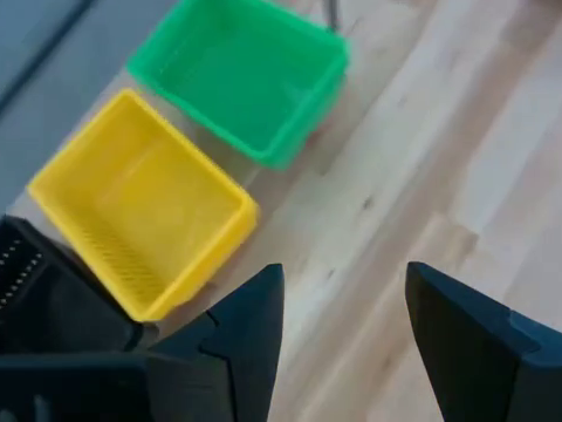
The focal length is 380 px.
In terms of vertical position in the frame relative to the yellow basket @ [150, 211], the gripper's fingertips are further down.
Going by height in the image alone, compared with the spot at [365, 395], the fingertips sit higher.
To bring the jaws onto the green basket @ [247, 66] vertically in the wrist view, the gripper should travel 0.066 m up.
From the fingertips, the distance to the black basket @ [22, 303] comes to 0.366 m.
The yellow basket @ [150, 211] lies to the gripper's left.
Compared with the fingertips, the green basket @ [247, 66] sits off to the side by 0.072 m to the left.
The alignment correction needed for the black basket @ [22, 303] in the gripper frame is 0.274 m to the left and 0.138 m down.
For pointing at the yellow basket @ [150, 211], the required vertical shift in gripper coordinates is down.
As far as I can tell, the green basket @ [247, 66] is 0.375 m from the camera.
